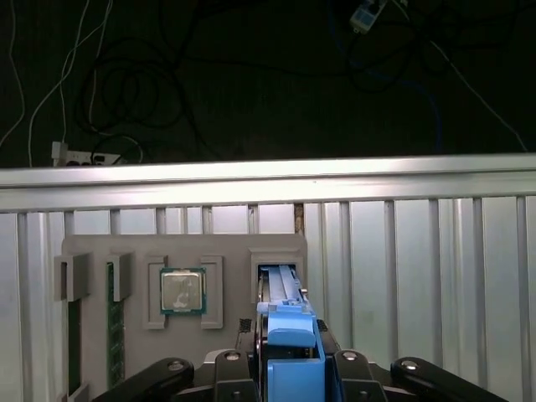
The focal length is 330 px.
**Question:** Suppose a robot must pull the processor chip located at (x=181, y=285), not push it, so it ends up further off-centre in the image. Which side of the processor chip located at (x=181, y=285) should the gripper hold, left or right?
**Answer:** left

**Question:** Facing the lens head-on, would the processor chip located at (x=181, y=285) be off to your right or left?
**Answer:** right

